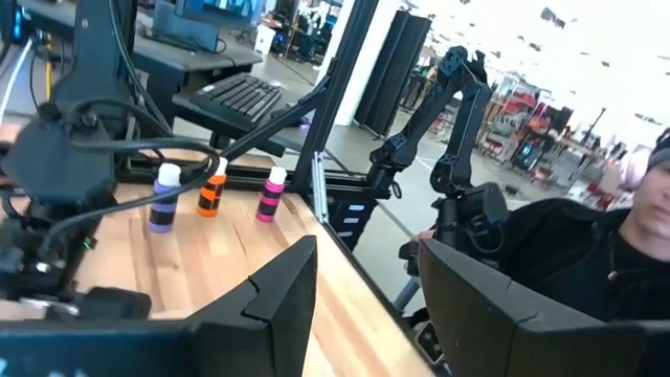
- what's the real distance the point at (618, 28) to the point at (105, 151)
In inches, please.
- 204.7 inches.
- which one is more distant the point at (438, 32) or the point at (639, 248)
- The point at (438, 32).
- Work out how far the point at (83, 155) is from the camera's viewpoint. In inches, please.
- 9.8 inches.
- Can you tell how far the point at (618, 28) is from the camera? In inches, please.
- 149.5 inches.
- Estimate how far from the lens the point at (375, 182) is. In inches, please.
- 34.8 inches.
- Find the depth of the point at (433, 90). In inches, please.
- 29.4 inches.
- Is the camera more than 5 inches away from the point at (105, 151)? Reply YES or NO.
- YES.
